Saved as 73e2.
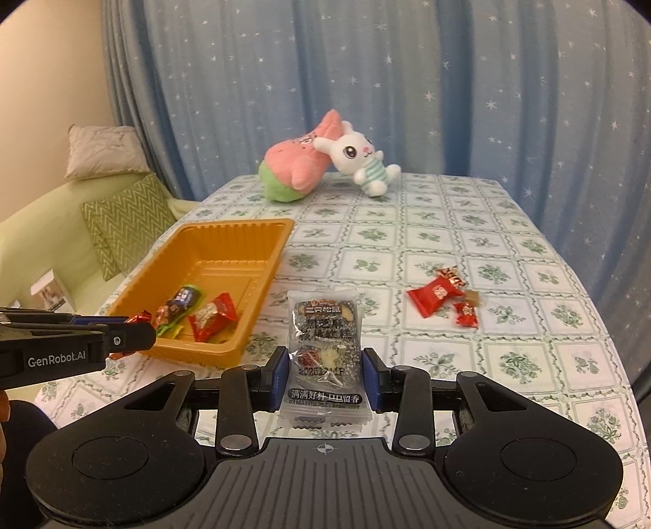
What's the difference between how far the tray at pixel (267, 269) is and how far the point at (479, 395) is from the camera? Approximately 296mm
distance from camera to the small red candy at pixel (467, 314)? Approximately 342mm
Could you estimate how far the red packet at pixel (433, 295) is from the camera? Approximately 368mm
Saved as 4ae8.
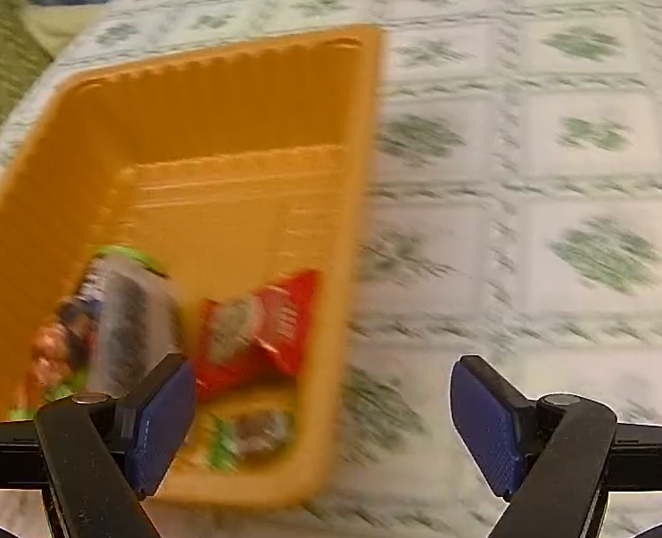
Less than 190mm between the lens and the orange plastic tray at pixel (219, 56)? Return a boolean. False
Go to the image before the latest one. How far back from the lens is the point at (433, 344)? Approximately 329mm
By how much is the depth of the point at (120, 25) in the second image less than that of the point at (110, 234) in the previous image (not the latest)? 464mm
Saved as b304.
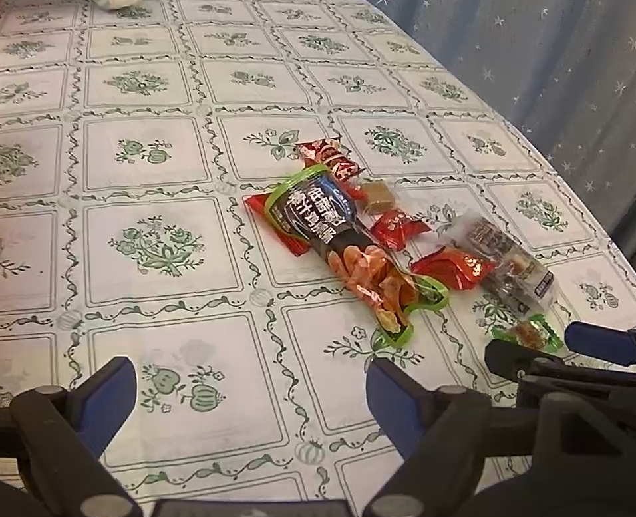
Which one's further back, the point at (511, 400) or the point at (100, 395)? The point at (511, 400)
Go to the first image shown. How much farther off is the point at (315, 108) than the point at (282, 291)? Approximately 508mm
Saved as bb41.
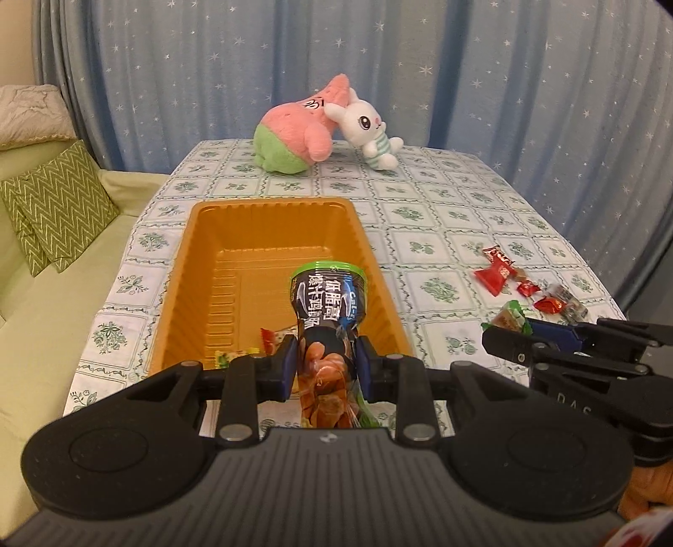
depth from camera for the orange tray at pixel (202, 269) Approximately 350mm
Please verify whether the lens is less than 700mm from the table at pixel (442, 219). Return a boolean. True
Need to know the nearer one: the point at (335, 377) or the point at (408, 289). The point at (335, 377)
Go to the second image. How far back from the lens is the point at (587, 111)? Approximately 357mm
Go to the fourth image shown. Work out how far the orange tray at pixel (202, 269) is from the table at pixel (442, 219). Approximately 395mm
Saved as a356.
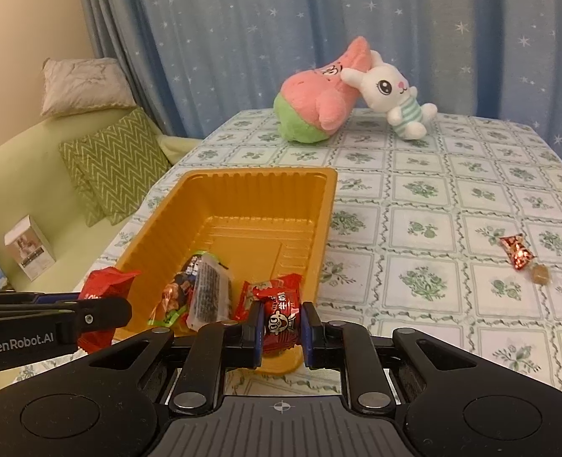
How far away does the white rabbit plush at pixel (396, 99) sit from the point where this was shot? Approximately 515mm
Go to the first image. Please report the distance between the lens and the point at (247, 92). Approximately 924mm
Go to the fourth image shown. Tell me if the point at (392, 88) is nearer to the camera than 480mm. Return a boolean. False
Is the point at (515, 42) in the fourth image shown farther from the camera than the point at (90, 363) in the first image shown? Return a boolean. True
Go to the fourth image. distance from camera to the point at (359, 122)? Approximately 570mm
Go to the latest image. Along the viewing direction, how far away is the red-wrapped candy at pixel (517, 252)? Approximately 294mm
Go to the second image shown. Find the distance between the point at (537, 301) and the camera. Approximately 290mm
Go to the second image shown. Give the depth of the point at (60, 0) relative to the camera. Approximately 1297mm
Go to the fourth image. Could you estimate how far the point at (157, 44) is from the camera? Approximately 756mm
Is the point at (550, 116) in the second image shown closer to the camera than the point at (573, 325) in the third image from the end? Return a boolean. False
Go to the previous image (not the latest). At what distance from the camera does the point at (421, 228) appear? Approximately 493mm
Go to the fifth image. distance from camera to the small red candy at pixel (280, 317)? Approximately 131mm
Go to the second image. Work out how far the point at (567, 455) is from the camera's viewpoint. Approximately 79mm
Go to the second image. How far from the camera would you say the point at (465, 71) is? Approximately 406mm
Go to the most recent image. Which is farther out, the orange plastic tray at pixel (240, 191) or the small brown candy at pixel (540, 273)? The orange plastic tray
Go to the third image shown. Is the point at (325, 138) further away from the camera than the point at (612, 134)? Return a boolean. False
